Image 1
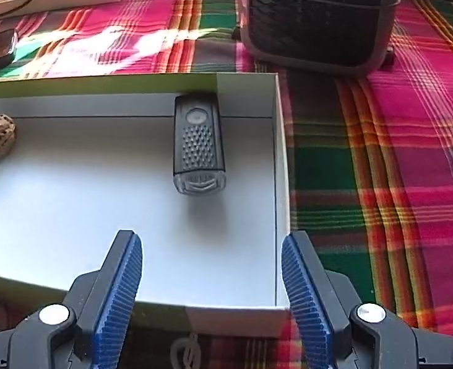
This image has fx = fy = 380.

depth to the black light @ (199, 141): 20.2 cm.
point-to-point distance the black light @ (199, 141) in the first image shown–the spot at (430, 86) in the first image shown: 20.1 cm.
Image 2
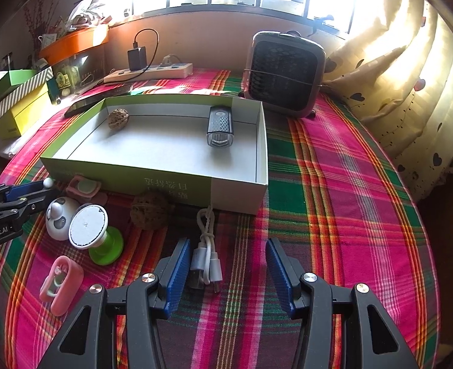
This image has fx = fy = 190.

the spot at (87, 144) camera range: 19.4 cm.
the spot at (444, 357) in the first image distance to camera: 7.0 cm.
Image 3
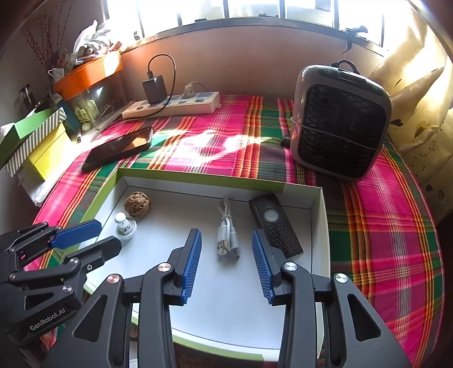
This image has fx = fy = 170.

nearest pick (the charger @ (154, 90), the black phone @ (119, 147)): The black phone.
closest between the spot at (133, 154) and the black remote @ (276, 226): The black remote @ (276, 226).
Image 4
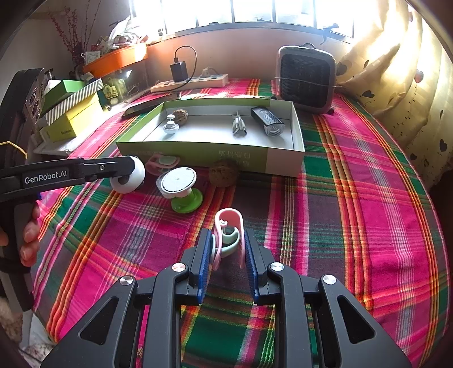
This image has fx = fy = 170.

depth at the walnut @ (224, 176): 16.7 cm.
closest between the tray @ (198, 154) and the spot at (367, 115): The tray @ (198, 154).
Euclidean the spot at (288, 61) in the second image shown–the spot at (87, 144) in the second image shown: 29.7 cm.
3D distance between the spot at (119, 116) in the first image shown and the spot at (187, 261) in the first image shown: 12.0 cm.
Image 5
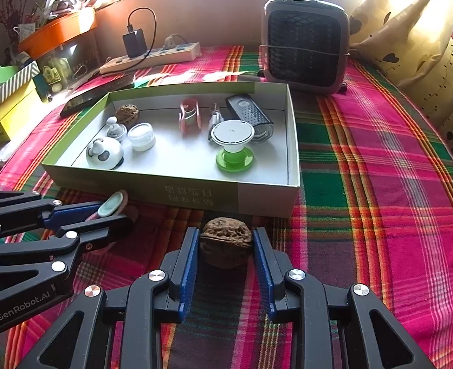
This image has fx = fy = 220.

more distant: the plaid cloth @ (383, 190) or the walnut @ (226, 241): The plaid cloth.
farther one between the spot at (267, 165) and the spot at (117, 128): The spot at (117, 128).
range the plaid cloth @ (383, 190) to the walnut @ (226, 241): 15.0 cm.
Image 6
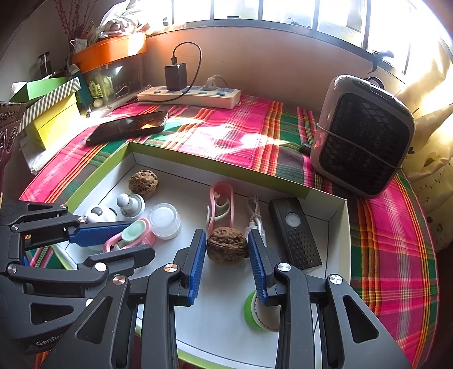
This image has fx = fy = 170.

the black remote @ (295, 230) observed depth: 12.3 cm.
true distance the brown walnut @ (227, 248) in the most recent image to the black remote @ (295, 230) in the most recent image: 5.4 cm.
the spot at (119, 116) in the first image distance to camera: 25.1 cm.
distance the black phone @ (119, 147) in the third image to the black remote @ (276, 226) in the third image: 29.5 cm.
